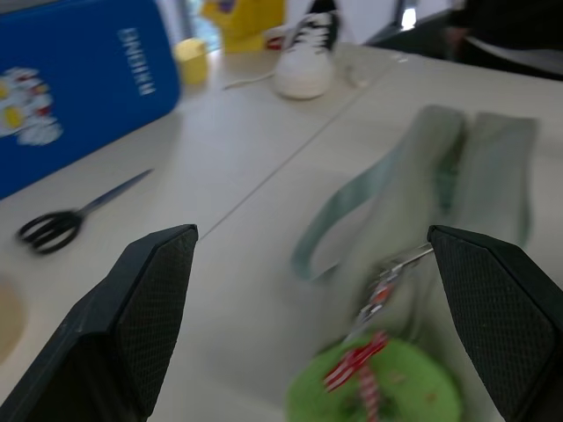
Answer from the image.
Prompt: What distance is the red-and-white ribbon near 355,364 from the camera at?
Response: The camera is 14.6 centimetres from the red-and-white ribbon near 355,364.

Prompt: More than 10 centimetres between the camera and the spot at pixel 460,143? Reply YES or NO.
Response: YES

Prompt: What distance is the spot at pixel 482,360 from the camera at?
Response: Close to 7.6 centimetres.

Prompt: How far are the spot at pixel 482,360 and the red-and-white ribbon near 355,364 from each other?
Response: 7.8 centimetres

